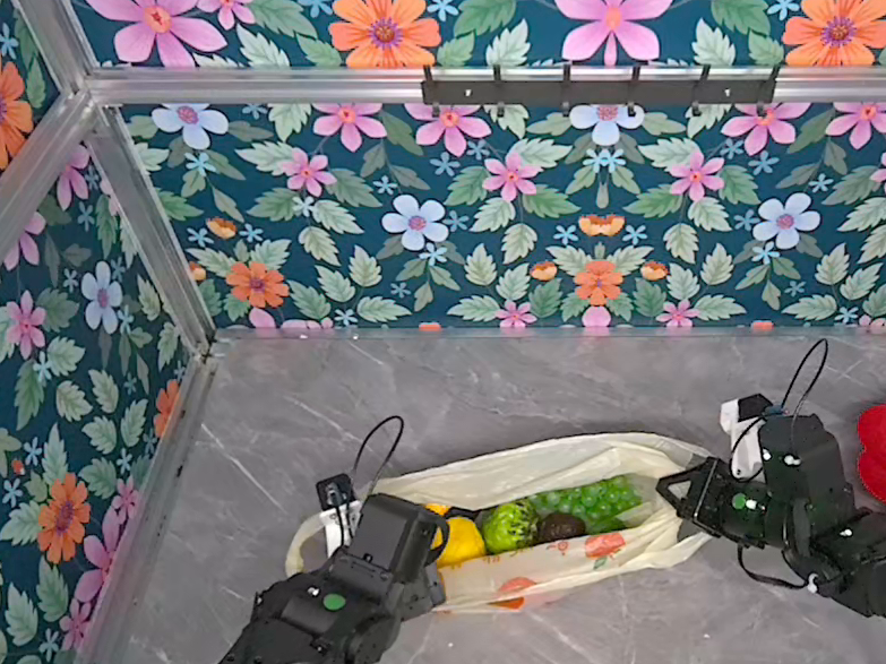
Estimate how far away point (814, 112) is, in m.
1.003
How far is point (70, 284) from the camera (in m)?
0.968
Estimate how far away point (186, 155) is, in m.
1.038
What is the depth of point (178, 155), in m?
1.038
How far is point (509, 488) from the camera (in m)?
0.900
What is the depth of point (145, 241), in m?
1.100
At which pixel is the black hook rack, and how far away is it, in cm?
(567, 91), 93.5 cm
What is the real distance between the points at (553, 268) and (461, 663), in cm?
55.9
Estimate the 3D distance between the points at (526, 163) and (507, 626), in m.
0.573
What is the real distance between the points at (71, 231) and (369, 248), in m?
0.358
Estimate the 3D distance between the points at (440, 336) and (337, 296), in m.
0.161
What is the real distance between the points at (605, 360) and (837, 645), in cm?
49.7
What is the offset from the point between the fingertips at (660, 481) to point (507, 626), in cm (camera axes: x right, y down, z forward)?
-16.8, 17.0, 5.2
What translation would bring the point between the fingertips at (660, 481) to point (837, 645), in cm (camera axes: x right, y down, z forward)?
20.5, 18.8, 3.7
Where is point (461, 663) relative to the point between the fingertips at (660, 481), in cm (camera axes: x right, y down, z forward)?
-21.8, 20.4, 2.4
